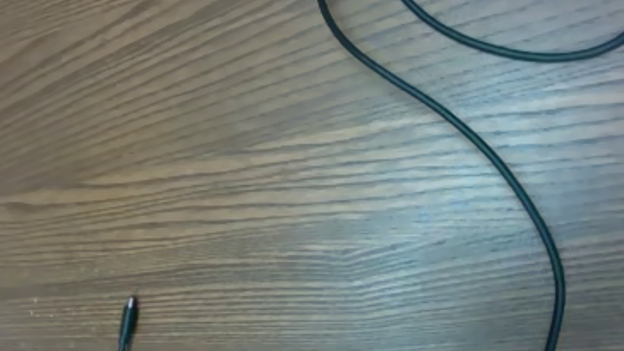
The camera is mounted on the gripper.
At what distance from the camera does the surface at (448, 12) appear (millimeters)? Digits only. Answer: 328
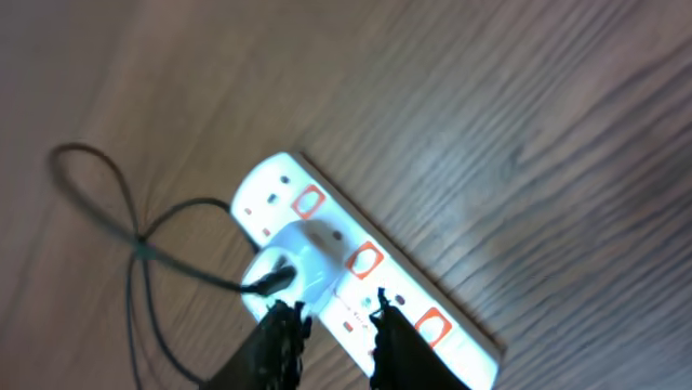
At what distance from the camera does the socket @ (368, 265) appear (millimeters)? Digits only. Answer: 219
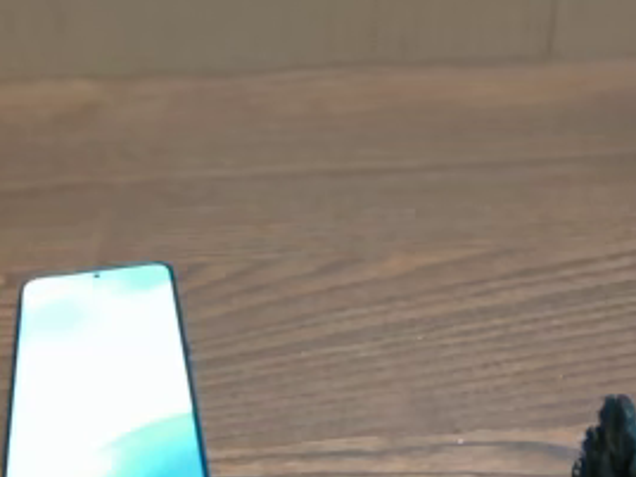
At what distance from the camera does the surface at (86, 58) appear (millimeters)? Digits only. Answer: 587
